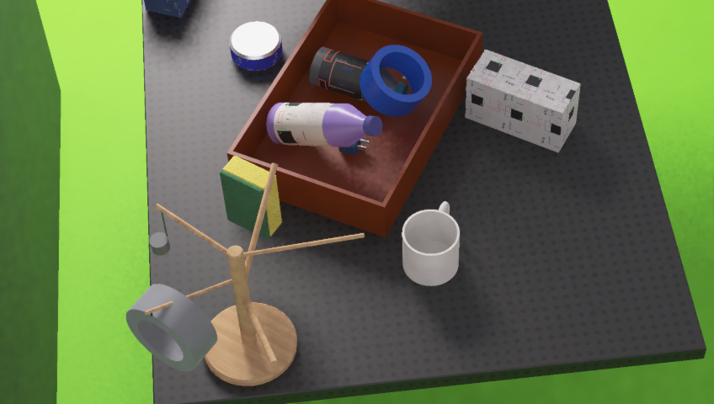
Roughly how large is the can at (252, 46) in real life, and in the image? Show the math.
Real size: about 8.3 cm
Edges: (230, 46), (281, 46)
Size in pixels = 281 - 230 = 51 px
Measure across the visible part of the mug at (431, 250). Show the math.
Real size: about 11.0 cm
Edges: (431, 209), (431, 285)
Size in pixels = 285 - 209 = 76 px
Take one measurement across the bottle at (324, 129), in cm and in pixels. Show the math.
Real size: about 6.3 cm
Edges: (324, 145), (325, 103)
Size in pixels = sqrt((325 - 324)^2 + (145 - 103)^2) = 42 px
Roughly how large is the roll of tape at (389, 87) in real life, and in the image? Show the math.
Real size: about 11.2 cm
Edges: (373, 108), (417, 53)
Size in pixels = sqrt((417 - 373)^2 + (108 - 53)^2) = 70 px
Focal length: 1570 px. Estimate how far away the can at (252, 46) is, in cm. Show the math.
Depth = focal length * real size / size in pixels = 1570 * 8.3 / 51 = 255.5 cm
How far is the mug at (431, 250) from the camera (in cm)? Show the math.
Depth = focal length * real size / size in pixels = 1570 * 11.0 / 76 = 227.2 cm
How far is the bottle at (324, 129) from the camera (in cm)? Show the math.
Depth = focal length * real size / size in pixels = 1570 * 6.3 / 42 = 235.5 cm
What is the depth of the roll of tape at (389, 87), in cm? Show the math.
Depth = focal length * real size / size in pixels = 1570 * 11.2 / 70 = 251.2 cm
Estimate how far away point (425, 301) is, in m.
2.274
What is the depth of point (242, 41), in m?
2.553
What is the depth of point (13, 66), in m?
2.836
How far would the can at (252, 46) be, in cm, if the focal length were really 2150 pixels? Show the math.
Depth = focal length * real size / size in pixels = 2150 * 8.3 / 51 = 349.9 cm
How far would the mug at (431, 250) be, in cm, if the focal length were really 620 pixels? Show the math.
Depth = focal length * real size / size in pixels = 620 * 11.0 / 76 = 89.7 cm
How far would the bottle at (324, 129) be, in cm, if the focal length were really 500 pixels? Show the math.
Depth = focal length * real size / size in pixels = 500 * 6.3 / 42 = 75.0 cm
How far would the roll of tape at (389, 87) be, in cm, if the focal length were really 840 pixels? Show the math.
Depth = focal length * real size / size in pixels = 840 * 11.2 / 70 = 134.4 cm
